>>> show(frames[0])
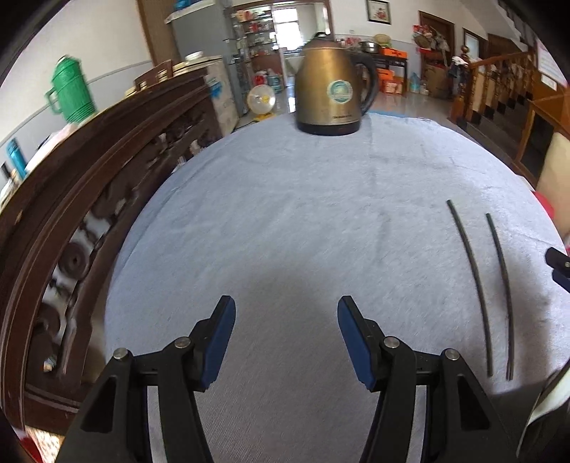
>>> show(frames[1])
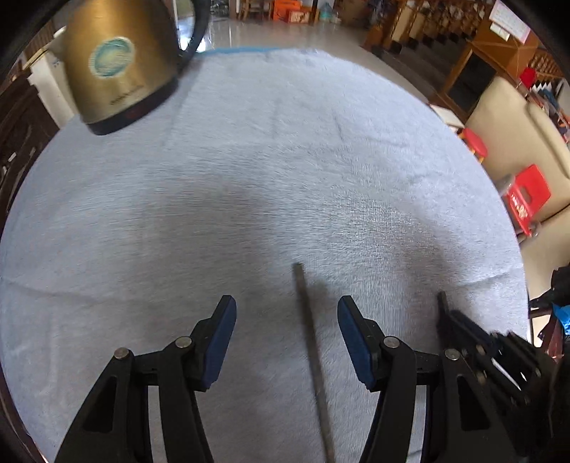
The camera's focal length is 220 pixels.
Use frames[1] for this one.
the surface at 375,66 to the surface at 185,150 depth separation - 1399 mm
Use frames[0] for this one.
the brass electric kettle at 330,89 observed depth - 346 mm
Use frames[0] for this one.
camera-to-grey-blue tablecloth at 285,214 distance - 282 mm
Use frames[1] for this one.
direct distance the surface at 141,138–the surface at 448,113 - 1772 mm
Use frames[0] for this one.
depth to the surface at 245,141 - 456 mm
